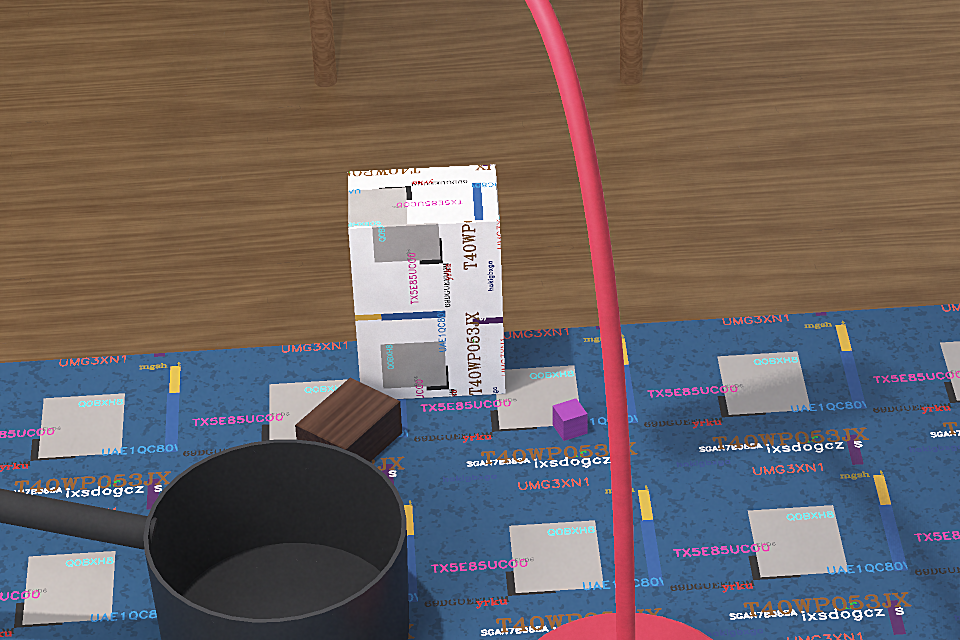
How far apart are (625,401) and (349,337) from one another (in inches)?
56.79

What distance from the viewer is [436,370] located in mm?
1995

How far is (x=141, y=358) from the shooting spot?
205.6cm

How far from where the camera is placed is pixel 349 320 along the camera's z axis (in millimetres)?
3060

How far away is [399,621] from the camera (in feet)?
5.87

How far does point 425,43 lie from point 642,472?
5.302 feet

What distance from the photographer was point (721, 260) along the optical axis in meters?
3.12

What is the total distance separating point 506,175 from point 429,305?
4.319 ft

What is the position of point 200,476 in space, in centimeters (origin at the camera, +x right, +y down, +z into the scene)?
(-18.6, 10.4, 182.8)

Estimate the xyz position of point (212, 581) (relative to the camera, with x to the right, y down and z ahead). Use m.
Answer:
(-0.182, 0.178, 1.866)

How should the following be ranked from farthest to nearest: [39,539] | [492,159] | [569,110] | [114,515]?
[492,159]
[39,539]
[114,515]
[569,110]

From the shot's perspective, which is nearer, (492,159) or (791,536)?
(791,536)

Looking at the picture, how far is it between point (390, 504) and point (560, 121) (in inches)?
62.28

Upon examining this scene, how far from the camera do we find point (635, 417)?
198.8 cm

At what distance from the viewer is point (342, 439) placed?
1931 mm

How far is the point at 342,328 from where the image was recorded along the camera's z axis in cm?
305.0

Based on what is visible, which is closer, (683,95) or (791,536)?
(791,536)
